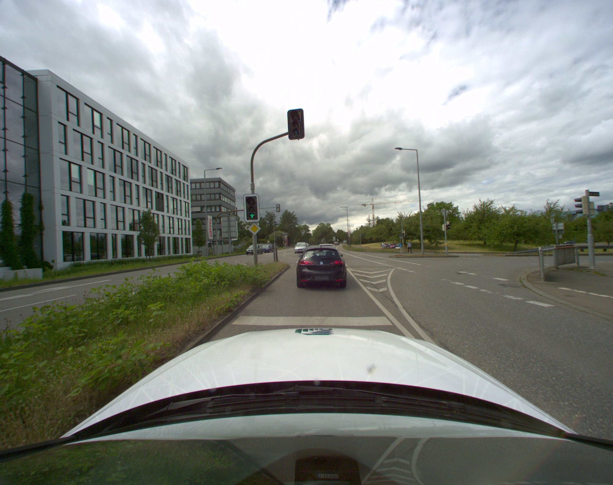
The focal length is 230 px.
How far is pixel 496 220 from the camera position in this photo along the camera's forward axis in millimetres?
37246

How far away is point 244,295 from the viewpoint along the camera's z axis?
5.87 meters

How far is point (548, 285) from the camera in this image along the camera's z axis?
700 centimetres

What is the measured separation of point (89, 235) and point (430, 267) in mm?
32987

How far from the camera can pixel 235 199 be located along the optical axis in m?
77.5

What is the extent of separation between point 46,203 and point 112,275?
17.2m

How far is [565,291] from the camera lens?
6.29 m

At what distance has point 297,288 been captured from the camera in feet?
25.0

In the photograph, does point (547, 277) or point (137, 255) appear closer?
point (547, 277)

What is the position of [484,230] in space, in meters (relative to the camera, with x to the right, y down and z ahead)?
(25.69, -1.58, 33.96)

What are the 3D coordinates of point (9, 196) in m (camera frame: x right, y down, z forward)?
(-25.29, -3.72, 19.27)

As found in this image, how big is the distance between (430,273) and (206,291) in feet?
31.6

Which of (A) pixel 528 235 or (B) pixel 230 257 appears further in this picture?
(A) pixel 528 235

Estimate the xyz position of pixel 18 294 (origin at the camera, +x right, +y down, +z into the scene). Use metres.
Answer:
(-10.31, 1.84, 8.08)

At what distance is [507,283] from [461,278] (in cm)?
142

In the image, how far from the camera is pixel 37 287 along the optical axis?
933 cm

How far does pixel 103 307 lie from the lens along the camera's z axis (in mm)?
4095

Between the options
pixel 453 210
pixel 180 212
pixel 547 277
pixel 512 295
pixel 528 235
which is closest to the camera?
pixel 512 295

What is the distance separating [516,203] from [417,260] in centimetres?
4298

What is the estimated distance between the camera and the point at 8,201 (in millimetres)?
19230

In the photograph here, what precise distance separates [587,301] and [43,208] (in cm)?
3581

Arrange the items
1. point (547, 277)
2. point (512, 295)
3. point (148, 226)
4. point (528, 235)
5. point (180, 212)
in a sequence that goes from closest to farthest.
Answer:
point (512, 295) < point (547, 277) < point (148, 226) < point (528, 235) < point (180, 212)

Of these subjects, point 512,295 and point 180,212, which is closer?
point 512,295
